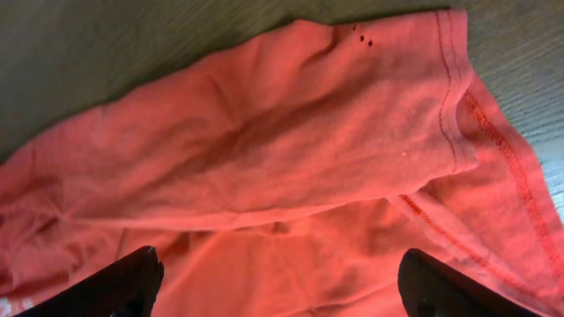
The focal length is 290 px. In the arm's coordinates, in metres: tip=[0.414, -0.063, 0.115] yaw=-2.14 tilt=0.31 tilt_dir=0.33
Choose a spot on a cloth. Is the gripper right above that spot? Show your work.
Cloth: pixel (323, 152)
Spot straight below the gripper: (319, 169)
Offset right in the picture ≈ 0.003 m
Offset up in the picture ≈ 0.012 m
Picture right, in the arm's axes = (cos(yaw), sin(yaw)) = (cos(-2.14), sin(-2.14)) = (-0.539, -0.842)
Picture up, in the arm's axes = (-sin(yaw), cos(yaw)) = (0.842, -0.539)
Move = offset right × picture right + offset up × picture up = 0.003 × (-0.539, -0.842) + 0.012 × (0.842, -0.539) = (0.008, -0.009) m
New position = tip + move = (0.414, -0.063) + (0.008, -0.009) = (0.422, -0.072) m
Distance to move = √(0.008² + (-0.009)²) = 0.012 m
Lined up (within 0.02 m)? 0.012 < 0.02, so yes
